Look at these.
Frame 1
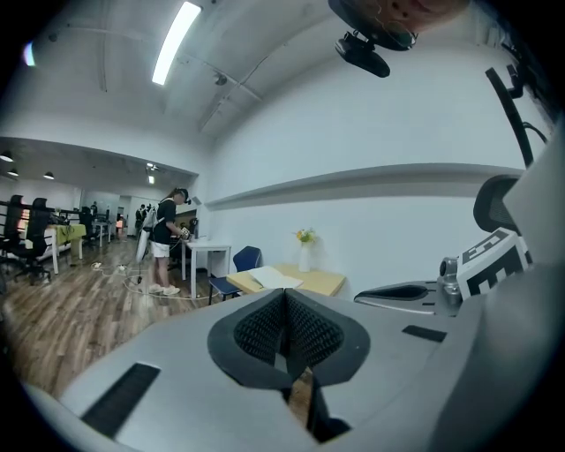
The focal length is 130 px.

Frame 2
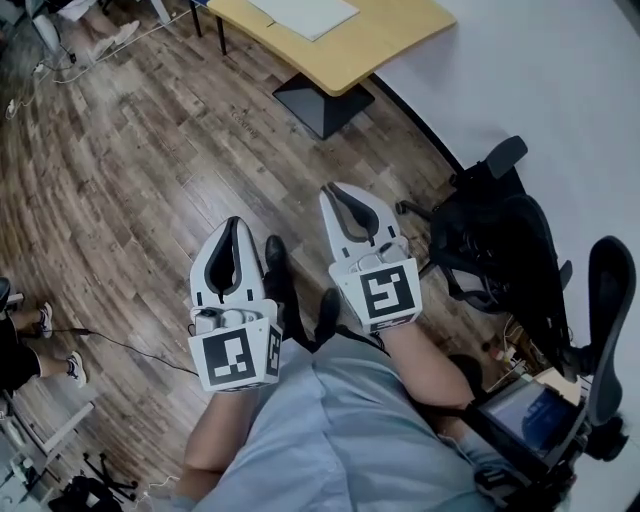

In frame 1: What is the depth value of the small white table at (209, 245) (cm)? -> about 176.6 centimetres
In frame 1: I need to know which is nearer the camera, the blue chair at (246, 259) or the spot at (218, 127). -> the blue chair at (246, 259)
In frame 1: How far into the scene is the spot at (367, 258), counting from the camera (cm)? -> about 85.6 centimetres
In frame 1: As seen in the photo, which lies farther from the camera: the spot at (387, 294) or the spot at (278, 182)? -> the spot at (278, 182)
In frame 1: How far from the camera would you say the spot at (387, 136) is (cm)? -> about 65.5 centimetres
